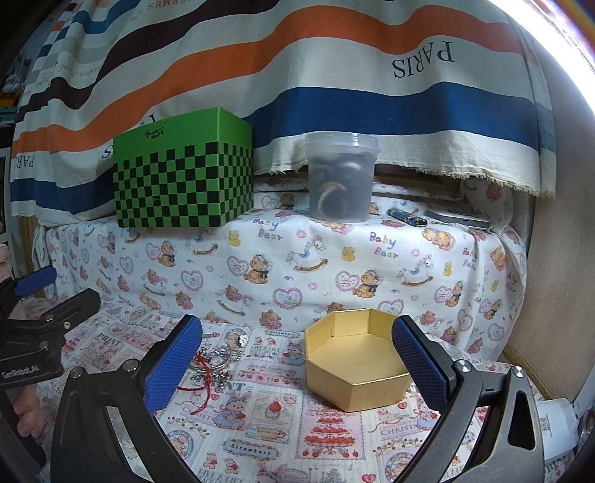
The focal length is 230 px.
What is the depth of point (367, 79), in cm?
23.8
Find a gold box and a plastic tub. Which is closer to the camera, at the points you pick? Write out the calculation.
Gold box: pixel (356, 369), depth ≈ 21.1 cm
Plastic tub: pixel (341, 160), depth ≈ 23.3 cm
Comparison: 21.1 < 23.3
Closer to the camera: gold box
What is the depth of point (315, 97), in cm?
24.1
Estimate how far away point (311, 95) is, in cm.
23.6
